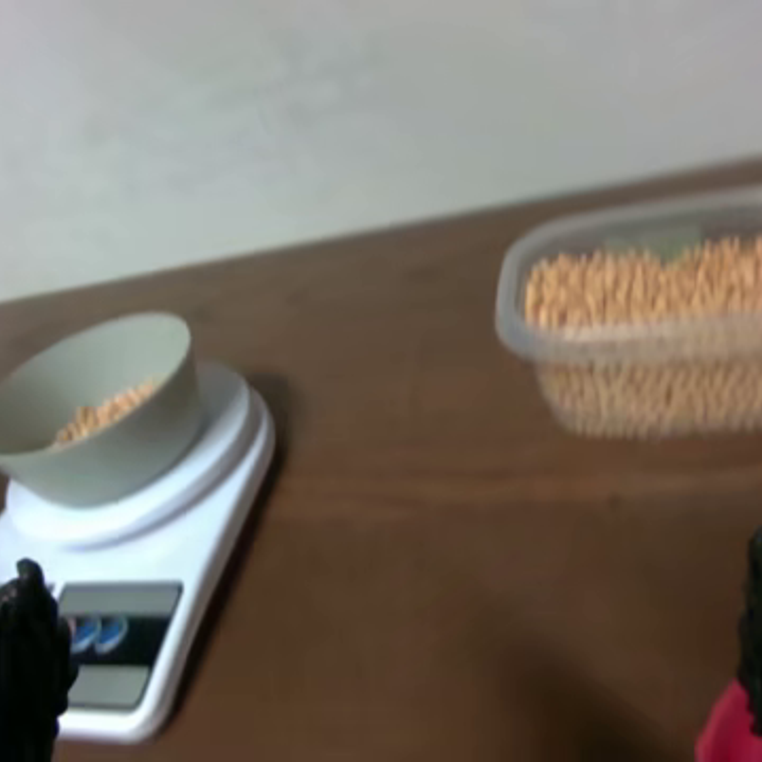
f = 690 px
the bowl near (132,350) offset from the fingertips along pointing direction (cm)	29.2
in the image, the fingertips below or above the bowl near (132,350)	below
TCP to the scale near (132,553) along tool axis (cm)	18.8
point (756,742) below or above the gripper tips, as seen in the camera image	below
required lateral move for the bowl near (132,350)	left
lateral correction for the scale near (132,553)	left
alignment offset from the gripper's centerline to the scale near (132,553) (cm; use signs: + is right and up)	-12.0, -14.0
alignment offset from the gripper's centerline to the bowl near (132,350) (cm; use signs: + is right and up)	-14.6, -7.8
